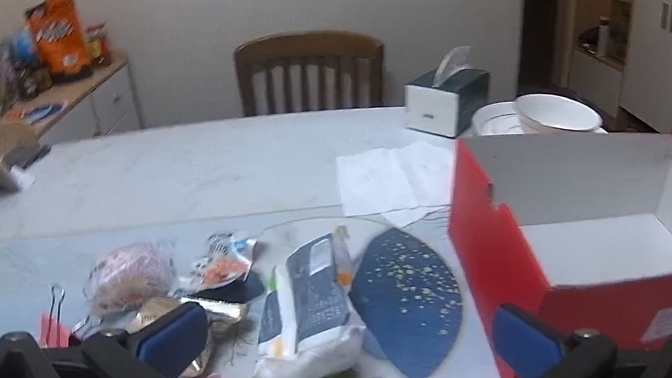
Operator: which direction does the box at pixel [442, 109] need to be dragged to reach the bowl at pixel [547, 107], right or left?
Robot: right
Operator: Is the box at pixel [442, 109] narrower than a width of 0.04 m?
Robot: Nope
